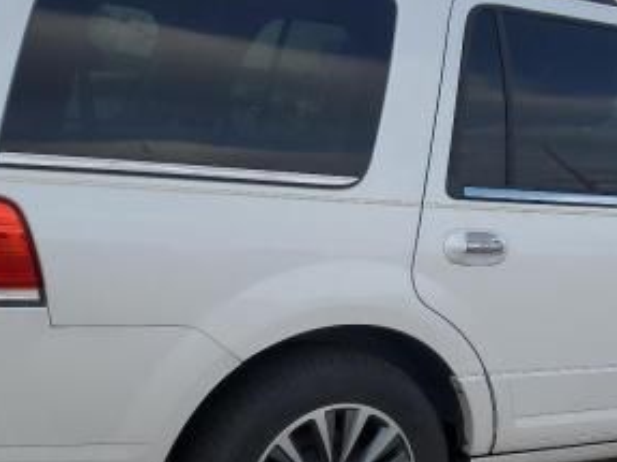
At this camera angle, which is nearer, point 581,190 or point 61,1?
point 61,1

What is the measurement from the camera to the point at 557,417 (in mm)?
3534

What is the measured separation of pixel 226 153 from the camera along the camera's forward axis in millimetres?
2957

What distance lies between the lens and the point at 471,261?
128 inches

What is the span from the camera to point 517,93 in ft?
11.3

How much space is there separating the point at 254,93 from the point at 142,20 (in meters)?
0.34

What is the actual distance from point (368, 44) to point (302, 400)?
40.9 inches

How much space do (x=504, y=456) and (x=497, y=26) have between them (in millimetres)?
1365

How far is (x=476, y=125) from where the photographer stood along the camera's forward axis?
3.35 metres

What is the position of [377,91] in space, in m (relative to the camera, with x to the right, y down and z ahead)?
(0.20, -0.40, 3.20)

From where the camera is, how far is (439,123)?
3267mm

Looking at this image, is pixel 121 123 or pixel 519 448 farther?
pixel 519 448

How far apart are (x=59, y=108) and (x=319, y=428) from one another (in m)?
1.11

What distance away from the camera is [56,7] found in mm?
2815

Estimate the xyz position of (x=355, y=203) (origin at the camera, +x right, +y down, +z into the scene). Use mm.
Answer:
(133, -77, 3087)

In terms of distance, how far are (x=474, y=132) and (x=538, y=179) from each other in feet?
0.89

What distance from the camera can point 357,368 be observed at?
314 cm

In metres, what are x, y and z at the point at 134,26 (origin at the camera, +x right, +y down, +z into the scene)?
(-0.44, -0.52, 2.90)

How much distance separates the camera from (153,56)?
115 inches

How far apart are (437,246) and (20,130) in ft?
3.88
